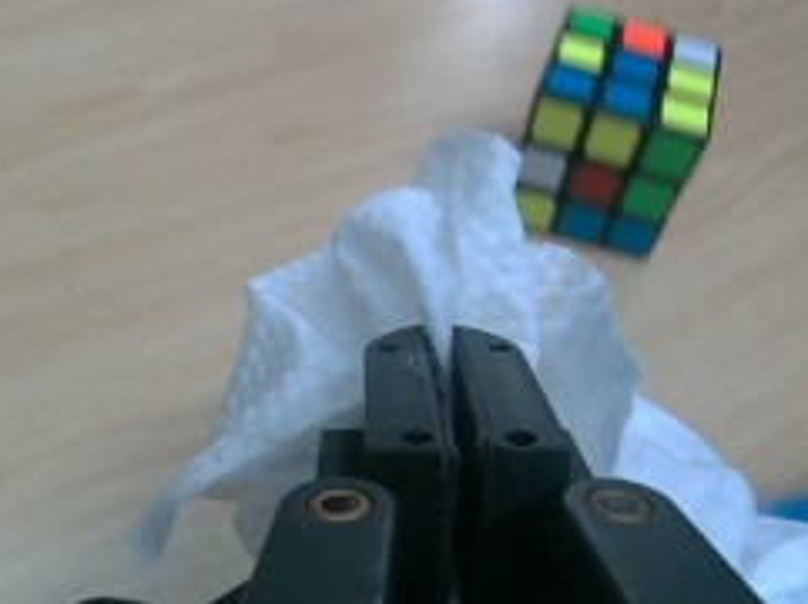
If the image were flipped so that up becomes down, which side of the puzzle cube at (621, 105) would the wipe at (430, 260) be on, right or left?
left

Suppose a calibration error shifted a marker from the puzzle cube at (621, 105) to the wipe. In which direction is the shift, left or right?
left

